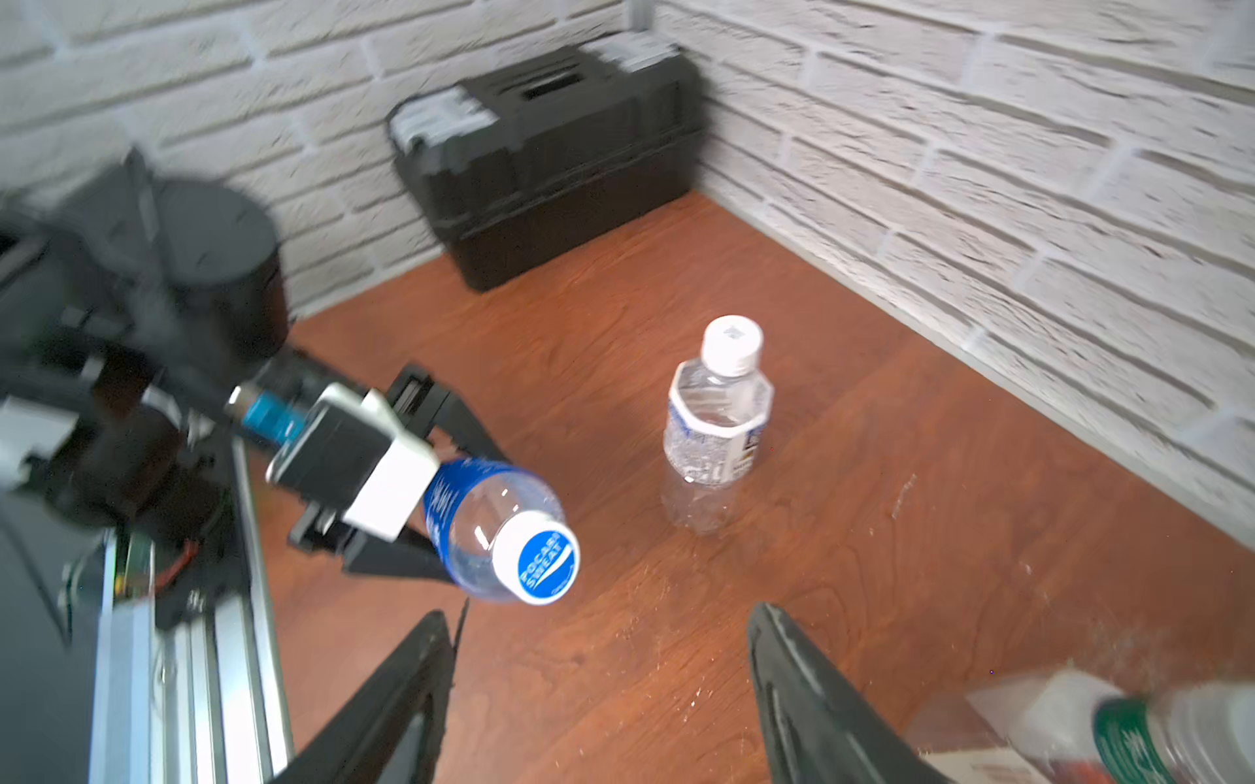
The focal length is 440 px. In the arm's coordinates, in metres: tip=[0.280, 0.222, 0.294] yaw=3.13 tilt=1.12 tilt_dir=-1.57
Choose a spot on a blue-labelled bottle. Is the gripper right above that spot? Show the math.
Blue-labelled bottle: at (489, 519)
Going straight down, the gripper lands at: (622, 716)
Offset right in the image ≈ -0.049 m
Offset up in the image ≈ 0.047 m
Image right, in the arm's axes = (cos(yaw), sin(yaw)) = (cos(3.13), sin(3.13)) = (-1.000, 0.012)
Image up, in the arm's axes = (-sin(yaw), cos(yaw)) = (-0.012, -1.000)
Move = offset right · image right + offset up · image up = -0.049 · (-1.000, 0.012) + 0.047 · (-0.012, -1.000) = (0.048, -0.048) m
Goal = tip + move = (0.280, 0.222) + (0.048, -0.048) = (0.328, 0.174) m
Distance to move = √(0.048² + (-0.048)²) = 0.068 m
Lined up (within 0.02 m)? 0.068 ≥ 0.02, so no
